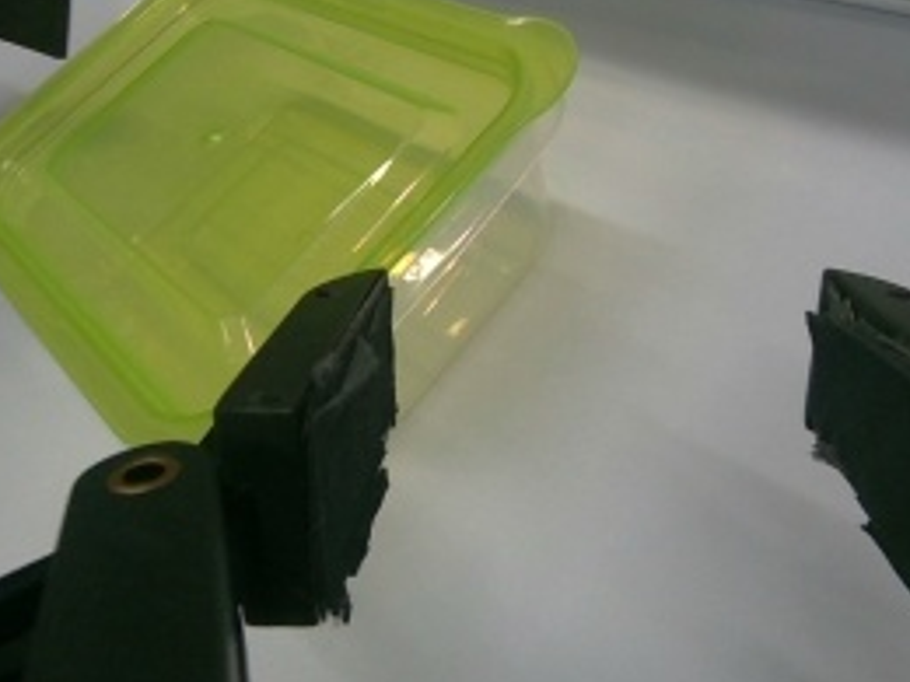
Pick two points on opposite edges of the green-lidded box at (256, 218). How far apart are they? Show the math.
Real size ≈ 11.3 cm
Endpoints: (71, 372), (500, 18)
Apparent size = √((500 - 71)² + (372 - 18)²) = 556 px
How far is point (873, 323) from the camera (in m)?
0.087
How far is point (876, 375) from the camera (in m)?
0.084
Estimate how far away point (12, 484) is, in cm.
20.5
